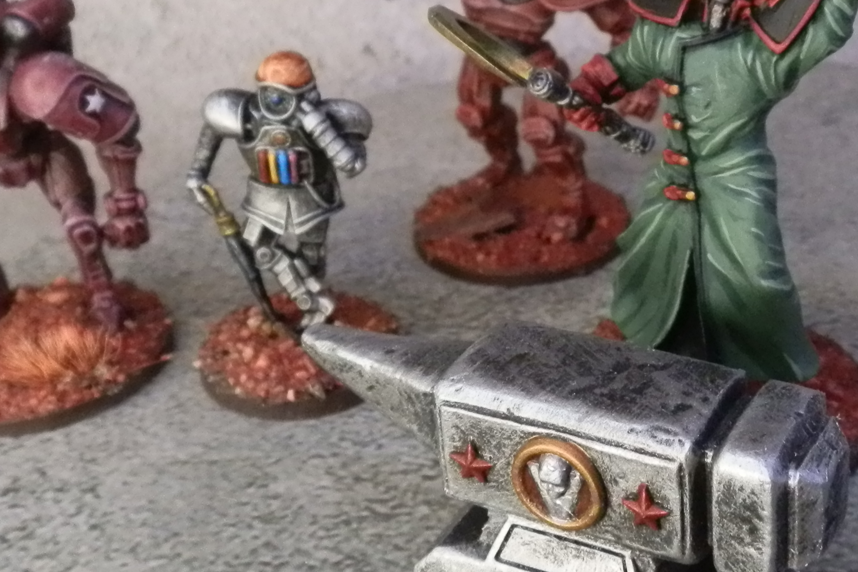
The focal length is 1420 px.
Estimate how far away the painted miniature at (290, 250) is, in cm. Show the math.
Edges: (279, 50), (302, 418)
Physical size ≈ 4.3 cm
Size in pixels = √((302 − 279)² + (418 − 50)²) = 369 px
Depth = focal length × physical size / size in pixels = 1420 × 4.3 / 369 = 16.5 cm
